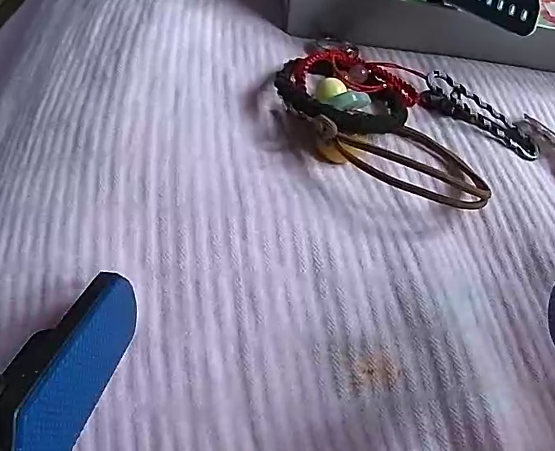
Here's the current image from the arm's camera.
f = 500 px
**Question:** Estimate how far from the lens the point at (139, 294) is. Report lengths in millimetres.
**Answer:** 128 millimetres.

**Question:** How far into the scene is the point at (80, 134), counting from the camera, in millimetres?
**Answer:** 153 millimetres.

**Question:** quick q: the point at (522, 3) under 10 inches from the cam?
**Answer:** Yes.

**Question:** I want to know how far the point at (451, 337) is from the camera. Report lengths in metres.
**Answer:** 0.135 metres.

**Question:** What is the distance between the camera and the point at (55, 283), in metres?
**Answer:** 0.126 metres.

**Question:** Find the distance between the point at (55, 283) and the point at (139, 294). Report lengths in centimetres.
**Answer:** 2.4 centimetres.

